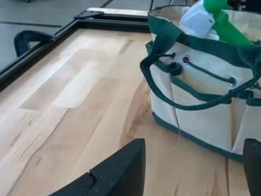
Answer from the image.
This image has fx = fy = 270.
- the spot at (130, 75) depth (from camera): 19.6 inches
- the spot at (140, 147) depth: 3.7 inches
- the spot at (6, 87) camera distance: 19.0 inches
